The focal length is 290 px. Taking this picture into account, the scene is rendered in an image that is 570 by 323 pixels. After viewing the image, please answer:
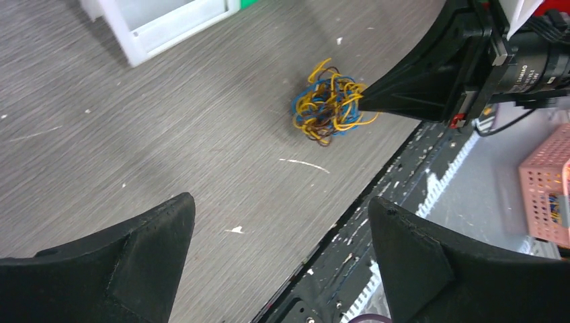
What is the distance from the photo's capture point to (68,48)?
0.247 metres

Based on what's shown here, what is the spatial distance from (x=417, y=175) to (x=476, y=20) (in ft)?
1.057

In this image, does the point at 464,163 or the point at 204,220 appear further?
the point at 464,163

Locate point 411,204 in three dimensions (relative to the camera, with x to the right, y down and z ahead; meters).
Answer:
(0.210, 0.069, 0.482)

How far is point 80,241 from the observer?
8.6 centimetres

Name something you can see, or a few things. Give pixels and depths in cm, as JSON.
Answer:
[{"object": "pink basket", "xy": [548, 185], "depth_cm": 62.8}]

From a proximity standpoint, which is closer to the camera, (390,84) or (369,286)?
(390,84)

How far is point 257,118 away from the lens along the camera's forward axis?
13.35 inches

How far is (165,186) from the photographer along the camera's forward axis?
0.293m

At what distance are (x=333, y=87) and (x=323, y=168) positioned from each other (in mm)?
112

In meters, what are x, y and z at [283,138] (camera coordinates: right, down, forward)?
(-0.002, -0.030, 0.358)

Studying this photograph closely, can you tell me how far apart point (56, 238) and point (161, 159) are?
0.111 m

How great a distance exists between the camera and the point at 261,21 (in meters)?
0.335

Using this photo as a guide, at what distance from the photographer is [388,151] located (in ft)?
1.487

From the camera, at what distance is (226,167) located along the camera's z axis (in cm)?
32.4

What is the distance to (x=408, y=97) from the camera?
0.890 ft

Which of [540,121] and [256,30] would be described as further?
[540,121]

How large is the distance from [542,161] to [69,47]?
0.869 meters
